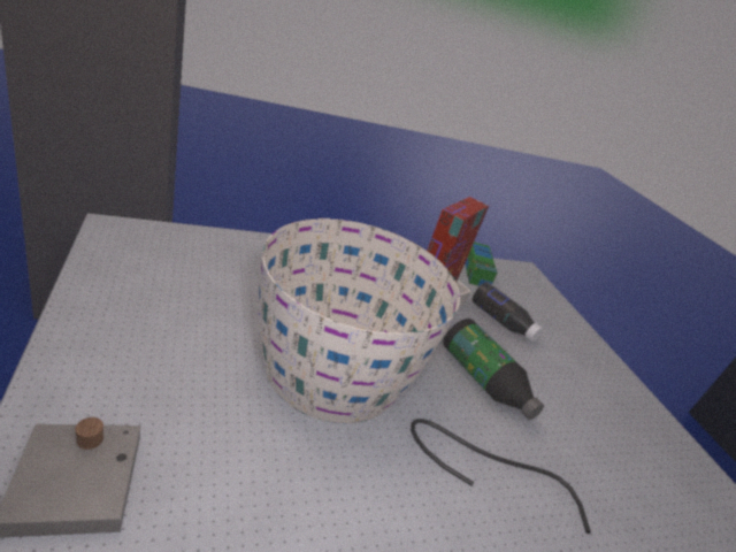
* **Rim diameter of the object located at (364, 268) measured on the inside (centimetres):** 24
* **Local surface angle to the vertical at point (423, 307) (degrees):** 8
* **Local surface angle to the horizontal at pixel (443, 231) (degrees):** 90
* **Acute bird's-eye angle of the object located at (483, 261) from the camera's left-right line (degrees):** 86
